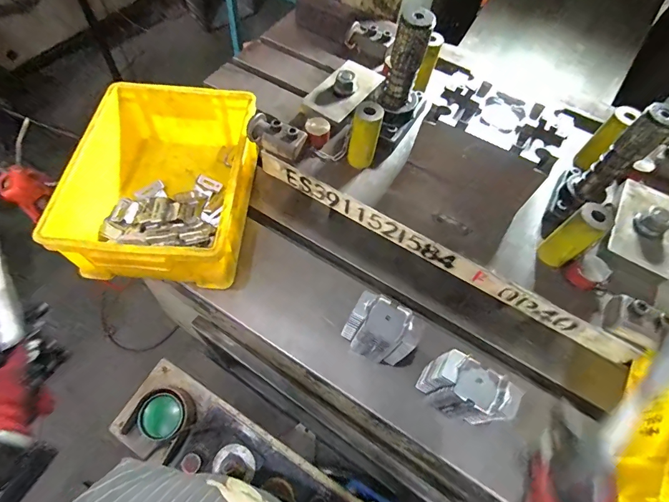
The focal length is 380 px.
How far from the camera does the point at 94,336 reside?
1437mm

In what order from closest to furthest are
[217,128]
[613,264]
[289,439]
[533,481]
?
[533,481] < [613,264] < [217,128] < [289,439]

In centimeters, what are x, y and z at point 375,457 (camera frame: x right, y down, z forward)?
(8.3, 42.7, 78.3)

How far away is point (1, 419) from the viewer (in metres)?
0.392

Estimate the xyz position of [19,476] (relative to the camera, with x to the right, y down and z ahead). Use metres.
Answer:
(-0.349, 0.250, 0.396)

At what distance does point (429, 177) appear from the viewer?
0.590 metres

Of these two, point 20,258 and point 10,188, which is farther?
point 20,258

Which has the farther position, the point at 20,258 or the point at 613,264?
the point at 20,258

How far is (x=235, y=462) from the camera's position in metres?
0.594

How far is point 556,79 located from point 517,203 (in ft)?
2.510

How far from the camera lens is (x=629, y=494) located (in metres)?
0.484

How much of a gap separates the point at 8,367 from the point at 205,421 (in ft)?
1.032

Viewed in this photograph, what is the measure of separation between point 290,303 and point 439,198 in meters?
0.293

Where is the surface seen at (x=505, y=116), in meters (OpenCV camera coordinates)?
(0.238, -0.188, 0.540)

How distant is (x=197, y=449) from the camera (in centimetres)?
59.7

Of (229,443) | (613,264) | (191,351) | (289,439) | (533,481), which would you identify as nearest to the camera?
(533,481)

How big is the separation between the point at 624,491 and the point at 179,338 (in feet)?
4.943

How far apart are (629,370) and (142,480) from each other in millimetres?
674

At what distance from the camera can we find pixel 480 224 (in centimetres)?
55.4

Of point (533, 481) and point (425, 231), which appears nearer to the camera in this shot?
point (533, 481)

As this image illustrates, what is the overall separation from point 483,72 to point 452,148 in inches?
18.86

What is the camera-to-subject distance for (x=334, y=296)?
63.3 cm

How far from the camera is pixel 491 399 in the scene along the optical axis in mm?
456
